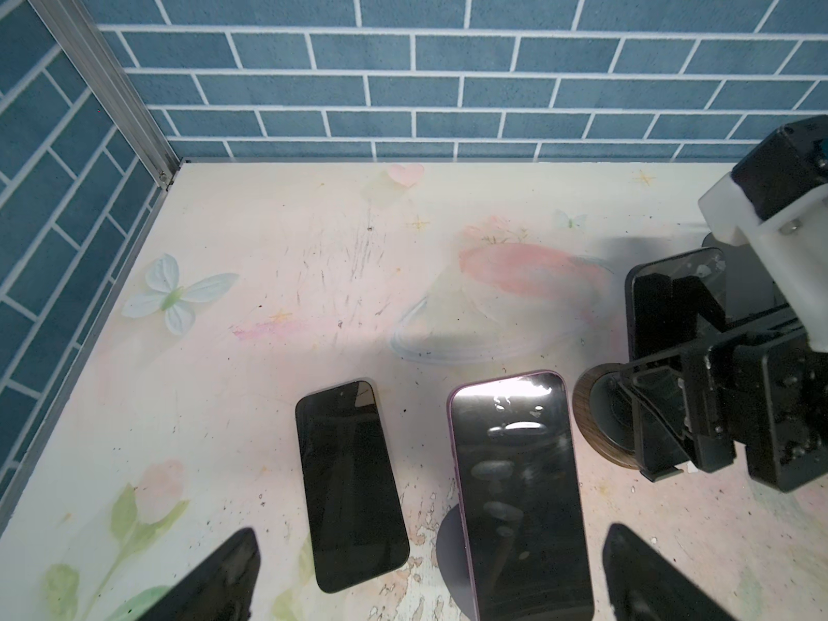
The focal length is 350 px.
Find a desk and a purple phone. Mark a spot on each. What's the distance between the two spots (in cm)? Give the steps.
Desk: pixel (267, 295), depth ≈ 39.1 cm
Purple phone: pixel (514, 484), depth ≈ 19.8 cm
Offset in the image plane ≈ 26.1 cm
Depth offset = 39.1 - 19.8 = 19.3 cm
Distance = √(offset in the image plane² + depth offset²) = √(26.1² + 19.3²) = 32.5 cm
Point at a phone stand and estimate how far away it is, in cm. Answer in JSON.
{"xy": [595, 419], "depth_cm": 31.4}
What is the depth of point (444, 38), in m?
0.418
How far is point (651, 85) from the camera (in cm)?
46.1
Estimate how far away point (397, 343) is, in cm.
36.2
